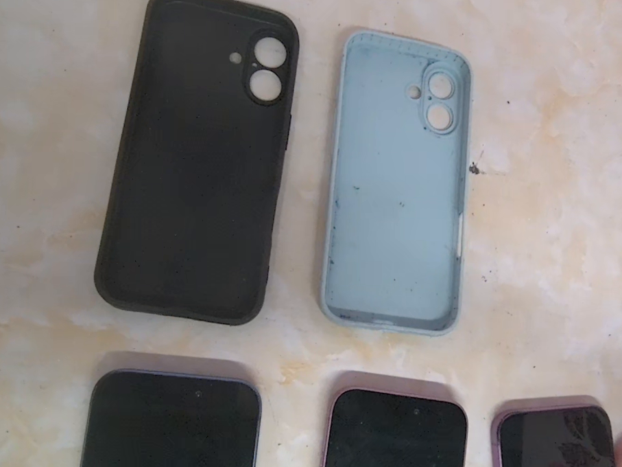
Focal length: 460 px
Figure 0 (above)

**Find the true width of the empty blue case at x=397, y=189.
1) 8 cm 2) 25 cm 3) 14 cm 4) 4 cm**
1

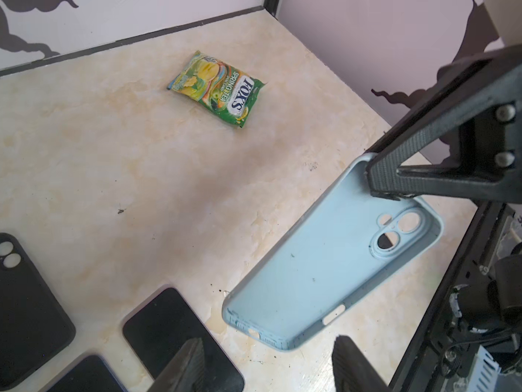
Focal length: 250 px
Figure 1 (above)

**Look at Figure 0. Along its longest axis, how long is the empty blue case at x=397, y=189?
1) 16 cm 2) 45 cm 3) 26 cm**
1

